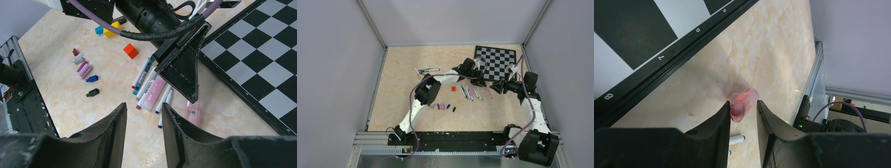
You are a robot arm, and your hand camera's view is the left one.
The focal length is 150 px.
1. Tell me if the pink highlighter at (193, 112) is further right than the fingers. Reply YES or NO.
YES.
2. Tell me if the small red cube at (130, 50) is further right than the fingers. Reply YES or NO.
NO.
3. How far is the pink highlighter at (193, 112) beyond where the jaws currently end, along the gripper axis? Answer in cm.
Still 6.6 centimeters.
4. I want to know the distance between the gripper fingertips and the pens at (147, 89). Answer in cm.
My estimate: 18.9 centimeters.
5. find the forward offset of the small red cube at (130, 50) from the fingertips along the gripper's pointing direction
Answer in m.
It's 0.230 meters.
